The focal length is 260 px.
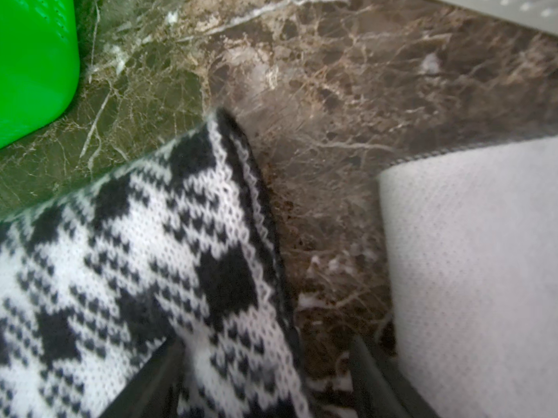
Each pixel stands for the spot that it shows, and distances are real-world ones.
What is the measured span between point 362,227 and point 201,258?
0.223ft

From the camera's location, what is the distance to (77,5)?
175 millimetres

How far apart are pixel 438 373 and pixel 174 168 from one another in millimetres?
103

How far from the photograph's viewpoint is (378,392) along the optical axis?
0.076 meters

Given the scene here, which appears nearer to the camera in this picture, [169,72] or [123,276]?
[123,276]

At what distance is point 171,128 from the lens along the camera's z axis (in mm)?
145

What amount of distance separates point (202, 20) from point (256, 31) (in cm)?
3.6

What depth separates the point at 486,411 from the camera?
0.079m

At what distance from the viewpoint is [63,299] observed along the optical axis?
0.317 ft

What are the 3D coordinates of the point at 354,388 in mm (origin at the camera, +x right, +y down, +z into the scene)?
(26, 58, 95)

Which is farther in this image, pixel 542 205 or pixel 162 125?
pixel 162 125

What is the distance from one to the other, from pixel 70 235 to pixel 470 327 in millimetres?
141

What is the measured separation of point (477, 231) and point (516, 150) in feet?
0.081

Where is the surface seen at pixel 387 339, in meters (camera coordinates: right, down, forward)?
(0.043, 0.049, 0.110)

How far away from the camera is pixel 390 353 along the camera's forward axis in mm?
109

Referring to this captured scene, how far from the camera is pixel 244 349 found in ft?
0.264

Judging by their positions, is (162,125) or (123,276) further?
(162,125)

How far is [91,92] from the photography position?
16.5cm

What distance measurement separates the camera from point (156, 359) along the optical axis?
3.10 inches

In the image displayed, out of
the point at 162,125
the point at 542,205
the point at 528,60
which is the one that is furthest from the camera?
the point at 162,125

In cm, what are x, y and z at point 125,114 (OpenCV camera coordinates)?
(-9.5, -5.5, 15.6)

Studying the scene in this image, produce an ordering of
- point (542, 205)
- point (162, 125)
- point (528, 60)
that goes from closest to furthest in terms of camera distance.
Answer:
point (542, 205), point (528, 60), point (162, 125)

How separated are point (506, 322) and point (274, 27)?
0.143 m
